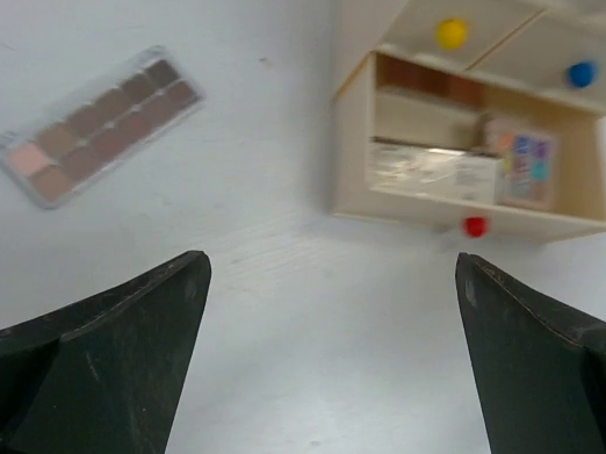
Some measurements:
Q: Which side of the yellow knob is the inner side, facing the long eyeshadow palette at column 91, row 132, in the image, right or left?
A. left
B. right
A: A
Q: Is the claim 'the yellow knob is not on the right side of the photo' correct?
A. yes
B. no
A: B
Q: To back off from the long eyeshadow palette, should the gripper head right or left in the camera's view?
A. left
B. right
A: B
